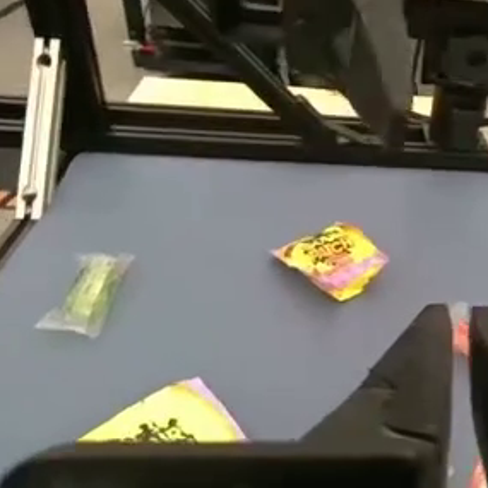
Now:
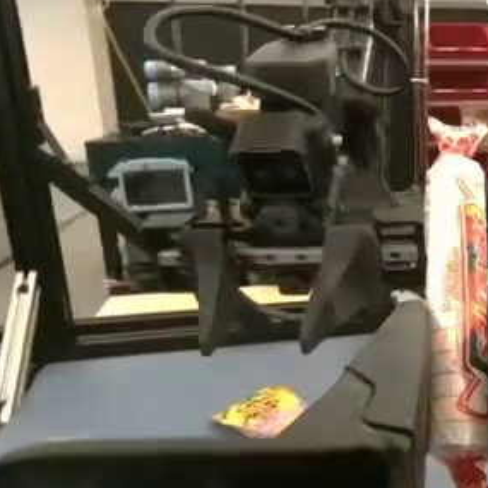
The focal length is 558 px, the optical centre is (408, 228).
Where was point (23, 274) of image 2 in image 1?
[43, 42]
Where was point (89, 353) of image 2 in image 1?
[127, 148]
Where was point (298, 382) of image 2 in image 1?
[370, 222]
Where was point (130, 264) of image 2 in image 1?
[153, 27]
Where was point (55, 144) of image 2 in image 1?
out of view
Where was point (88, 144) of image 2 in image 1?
out of view
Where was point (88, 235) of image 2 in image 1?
out of view
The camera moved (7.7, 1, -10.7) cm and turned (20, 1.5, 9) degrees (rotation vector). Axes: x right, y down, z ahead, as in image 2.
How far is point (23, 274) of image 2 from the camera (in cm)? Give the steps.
In image 1: (43, 42)
Lens distortion: too large to triangulate
Depth by eye: about 57.1 cm
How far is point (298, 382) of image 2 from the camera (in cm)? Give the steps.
In image 1: (370, 222)
Lens distortion: small
With the camera's turn undone = (370, 222) rotated by (-20, -1.5, -9) degrees = (368, 432)
Shift in x = 368 - 298 = 70 px
Pixels from centre = 368 - 408 = -40 px
Depth = (focal length * move right - pixels from centre * move ahead) / shift = (558 * 7.7 - (-40) * (-10.7)) / 70 = (4296.6 - 428) / 70 = 3868.6 / 70 = 55.3 cm
